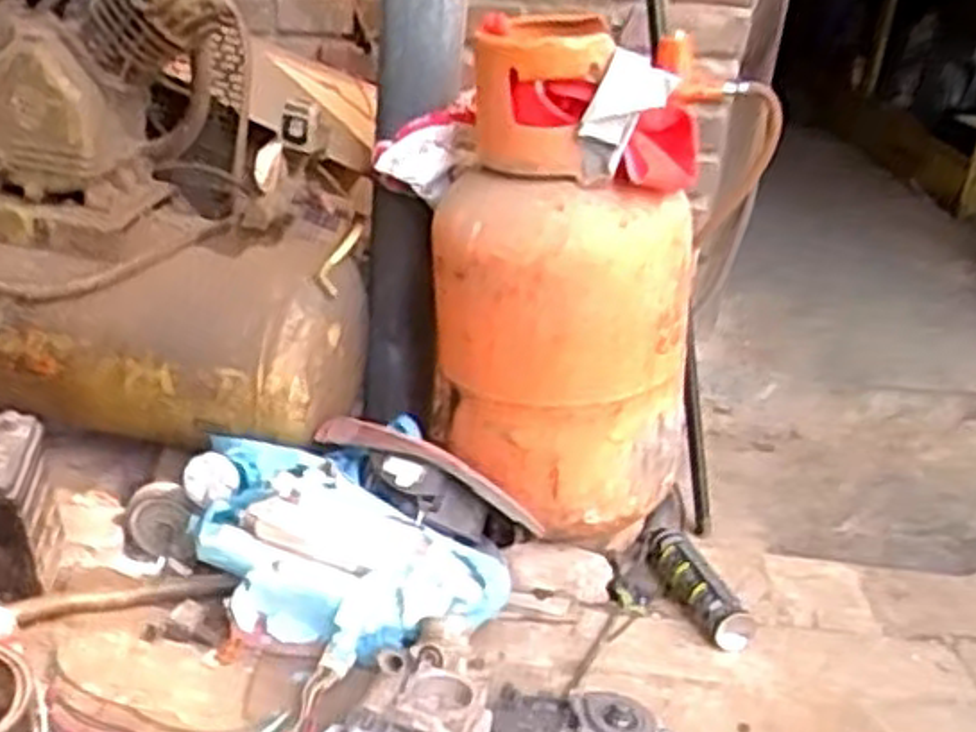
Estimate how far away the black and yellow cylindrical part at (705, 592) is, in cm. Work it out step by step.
Opposite edges: (654, 537), (743, 650)
Physical span ≈ 17.5 cm
Span in the image = √((743 - 654)² + (650 - 537)²) = 144 px
Focal length ≈ 1060 px
Distance from the camera = focal length · physical span / span in the image = 1060 · 17.5 / 144 = 128.8 cm
